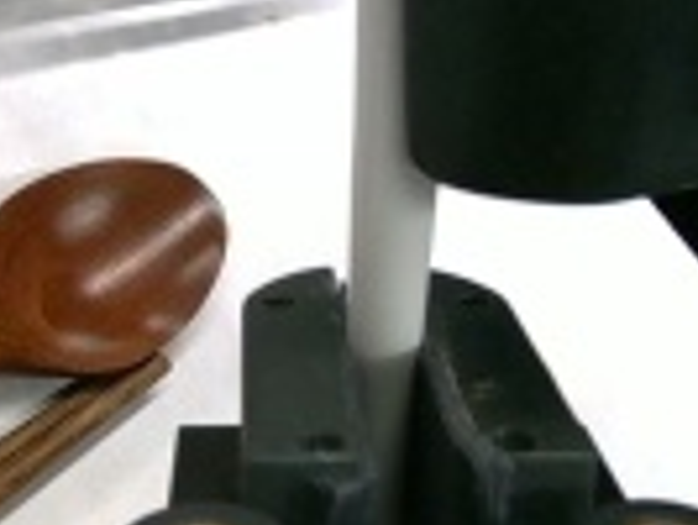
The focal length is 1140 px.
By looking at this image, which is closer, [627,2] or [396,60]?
[627,2]

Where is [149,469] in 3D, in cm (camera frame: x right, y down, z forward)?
(-3.9, 4.0, 21.8)

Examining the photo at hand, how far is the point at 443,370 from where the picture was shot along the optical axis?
0.346ft

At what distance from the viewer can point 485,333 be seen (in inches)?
4.36

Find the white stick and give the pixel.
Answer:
[385, 181]

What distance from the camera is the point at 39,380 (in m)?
0.211

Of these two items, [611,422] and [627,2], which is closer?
[627,2]

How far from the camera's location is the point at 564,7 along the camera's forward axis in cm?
5.3

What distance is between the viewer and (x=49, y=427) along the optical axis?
0.201 m

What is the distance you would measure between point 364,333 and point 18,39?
18.3 cm

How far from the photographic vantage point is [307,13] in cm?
36.2

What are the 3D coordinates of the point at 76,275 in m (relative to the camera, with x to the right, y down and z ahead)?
(-0.051, 0.003, 0.210)

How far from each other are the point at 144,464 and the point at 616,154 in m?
0.176

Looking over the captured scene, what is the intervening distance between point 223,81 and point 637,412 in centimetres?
16.8

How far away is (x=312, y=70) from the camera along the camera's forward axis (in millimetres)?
345

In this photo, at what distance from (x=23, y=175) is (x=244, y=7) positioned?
0.395 ft

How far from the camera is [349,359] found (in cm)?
10.6
